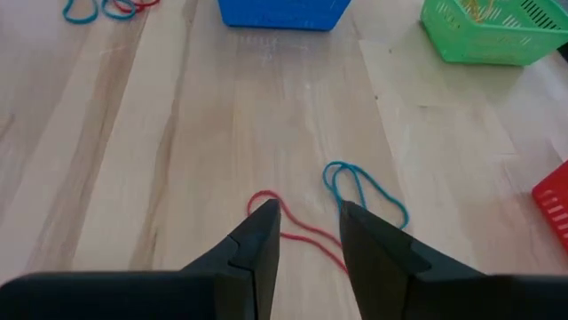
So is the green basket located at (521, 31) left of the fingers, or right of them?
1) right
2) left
1

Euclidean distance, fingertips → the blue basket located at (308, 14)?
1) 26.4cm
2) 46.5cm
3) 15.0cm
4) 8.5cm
1

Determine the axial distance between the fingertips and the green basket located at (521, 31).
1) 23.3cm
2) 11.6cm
1

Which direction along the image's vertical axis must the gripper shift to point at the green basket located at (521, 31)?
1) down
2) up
2

